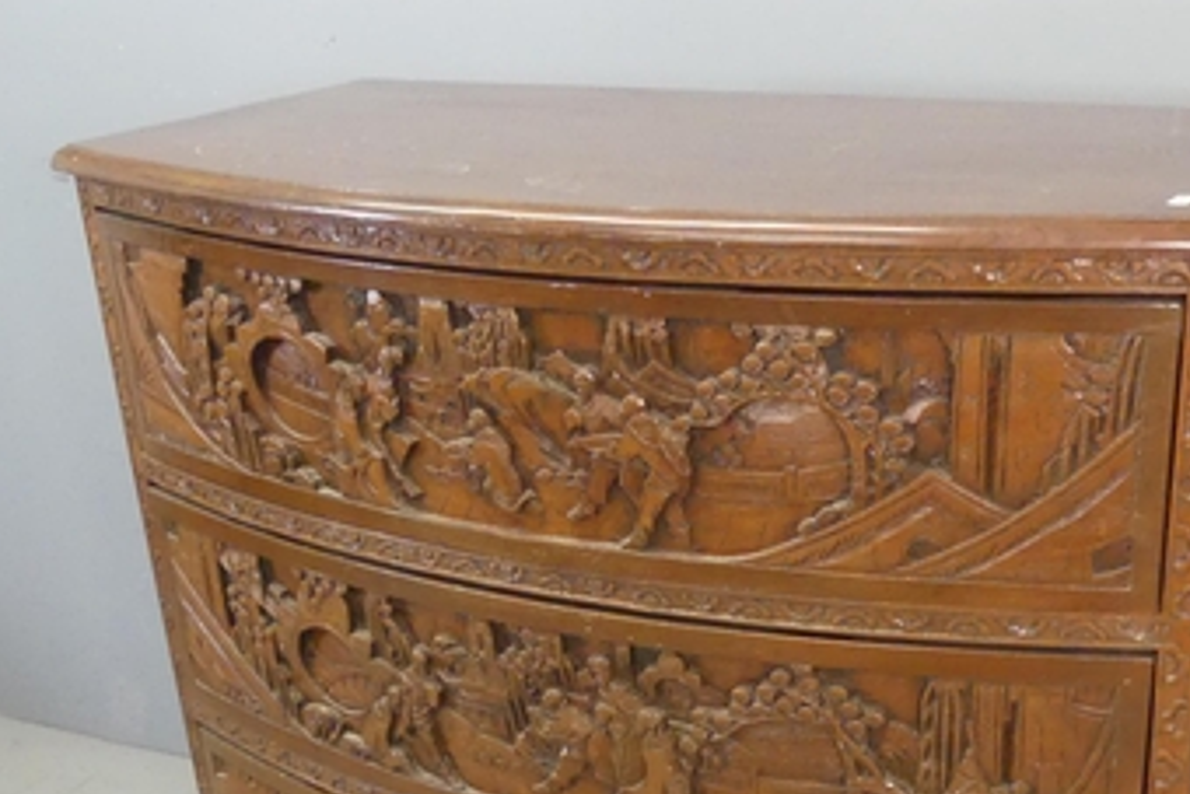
Can you estimate how long the top drawer at (x=666, y=438) is? Round it. Say it as you would aloud.
two feet

What distance separates the top drawer at (x=666, y=438) from the camera? Round it. Say it as you would aloud.
six feet

So how far away from us is the chest of drawers at (x=754, y=631) in this picture? Round it. Say it as you would aloud.
six feet

